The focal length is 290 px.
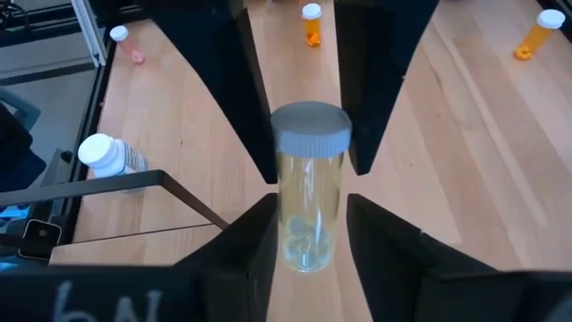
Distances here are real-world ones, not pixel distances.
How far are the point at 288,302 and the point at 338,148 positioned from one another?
26.4 centimetres

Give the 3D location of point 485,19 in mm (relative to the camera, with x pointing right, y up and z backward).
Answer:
(315, 218, -445)

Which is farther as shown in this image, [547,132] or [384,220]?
[547,132]

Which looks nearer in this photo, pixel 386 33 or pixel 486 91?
pixel 386 33

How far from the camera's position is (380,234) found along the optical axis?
76 millimetres

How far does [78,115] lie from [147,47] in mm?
169

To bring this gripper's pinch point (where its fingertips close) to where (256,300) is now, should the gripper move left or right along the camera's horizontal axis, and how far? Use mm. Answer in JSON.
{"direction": "left", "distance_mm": 17}

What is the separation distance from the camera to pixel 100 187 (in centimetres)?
18.6

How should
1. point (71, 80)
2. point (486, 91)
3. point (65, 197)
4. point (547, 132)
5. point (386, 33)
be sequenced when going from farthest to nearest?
point (71, 80) → point (486, 91) → point (547, 132) → point (65, 197) → point (386, 33)

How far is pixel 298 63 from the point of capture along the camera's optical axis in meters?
0.46

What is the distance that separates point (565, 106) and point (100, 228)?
618 millimetres

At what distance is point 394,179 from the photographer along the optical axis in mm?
349

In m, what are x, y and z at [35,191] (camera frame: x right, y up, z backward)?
(-0.168, -0.022, -0.192)

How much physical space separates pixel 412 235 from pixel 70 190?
208 mm

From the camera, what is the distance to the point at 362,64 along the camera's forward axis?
0.240 ft

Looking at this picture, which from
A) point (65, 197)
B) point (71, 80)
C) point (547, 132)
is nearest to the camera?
point (65, 197)

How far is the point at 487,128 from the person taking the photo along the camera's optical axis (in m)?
0.36

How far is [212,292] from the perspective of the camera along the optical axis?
38 mm

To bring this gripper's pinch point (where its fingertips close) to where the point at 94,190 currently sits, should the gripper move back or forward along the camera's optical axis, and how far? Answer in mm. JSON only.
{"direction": "forward", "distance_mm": 77}

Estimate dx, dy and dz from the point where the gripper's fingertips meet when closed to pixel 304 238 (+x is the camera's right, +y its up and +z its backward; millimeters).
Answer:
(-3, -11, 1)

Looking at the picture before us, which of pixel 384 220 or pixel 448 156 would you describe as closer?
pixel 384 220

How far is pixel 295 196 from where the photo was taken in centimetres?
9.8

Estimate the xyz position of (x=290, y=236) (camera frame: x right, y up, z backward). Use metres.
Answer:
(0.003, -0.029, -0.109)

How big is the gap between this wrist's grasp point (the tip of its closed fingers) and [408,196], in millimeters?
265

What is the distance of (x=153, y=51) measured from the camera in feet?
1.71

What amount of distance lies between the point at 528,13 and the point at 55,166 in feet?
2.47

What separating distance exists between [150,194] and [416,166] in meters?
0.34
